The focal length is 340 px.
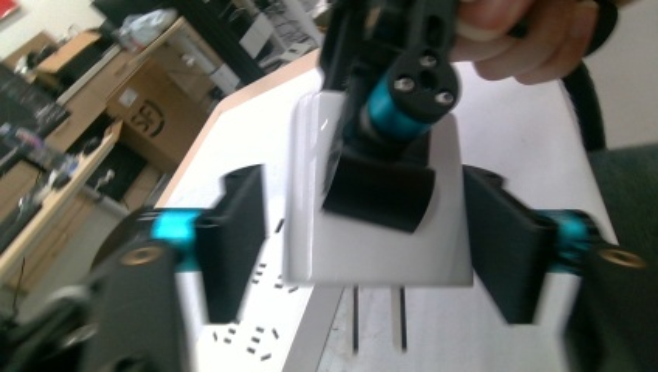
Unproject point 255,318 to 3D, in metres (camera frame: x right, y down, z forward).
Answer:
(-0.049, 0.087, 0.222)

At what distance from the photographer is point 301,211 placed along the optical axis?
10.9cm

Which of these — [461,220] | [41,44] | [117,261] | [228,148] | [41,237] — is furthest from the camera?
[41,44]

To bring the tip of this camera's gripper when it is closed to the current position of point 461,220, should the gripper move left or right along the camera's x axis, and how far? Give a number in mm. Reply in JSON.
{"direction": "right", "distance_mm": 27}

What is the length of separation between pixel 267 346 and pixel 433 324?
3.88 inches

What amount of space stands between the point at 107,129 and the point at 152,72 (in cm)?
52.2

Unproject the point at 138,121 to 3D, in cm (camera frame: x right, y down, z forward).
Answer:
(-126.0, -42.7, 221.7)

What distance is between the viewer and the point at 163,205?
1.660 ft

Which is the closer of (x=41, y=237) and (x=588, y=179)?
(x=588, y=179)

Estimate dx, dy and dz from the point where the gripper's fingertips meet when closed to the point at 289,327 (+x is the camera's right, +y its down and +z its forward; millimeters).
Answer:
(-34, 83, 90)

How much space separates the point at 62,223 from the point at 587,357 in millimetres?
2084

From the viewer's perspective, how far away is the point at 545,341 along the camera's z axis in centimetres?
15.3

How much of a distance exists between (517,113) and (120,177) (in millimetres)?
2510

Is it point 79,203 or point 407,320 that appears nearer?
point 407,320

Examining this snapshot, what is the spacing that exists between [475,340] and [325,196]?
0.408 feet

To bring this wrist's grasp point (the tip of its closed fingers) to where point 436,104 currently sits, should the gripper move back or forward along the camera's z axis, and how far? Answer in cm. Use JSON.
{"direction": "back", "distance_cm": 2.2}

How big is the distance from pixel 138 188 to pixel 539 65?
2.61 metres

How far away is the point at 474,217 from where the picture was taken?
92mm

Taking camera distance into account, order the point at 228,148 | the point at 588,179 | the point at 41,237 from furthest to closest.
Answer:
the point at 41,237 > the point at 228,148 > the point at 588,179

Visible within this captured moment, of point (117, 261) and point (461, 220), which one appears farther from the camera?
point (461, 220)

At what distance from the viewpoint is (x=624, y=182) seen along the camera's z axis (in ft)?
0.88

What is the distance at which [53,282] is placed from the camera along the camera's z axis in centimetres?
161.0

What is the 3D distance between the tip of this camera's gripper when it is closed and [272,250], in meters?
0.16

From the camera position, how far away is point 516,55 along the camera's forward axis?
5.65 inches

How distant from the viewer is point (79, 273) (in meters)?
1.69

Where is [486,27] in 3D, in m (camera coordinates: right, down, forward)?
(0.056, -0.057, 0.120)

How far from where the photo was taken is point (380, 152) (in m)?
0.10
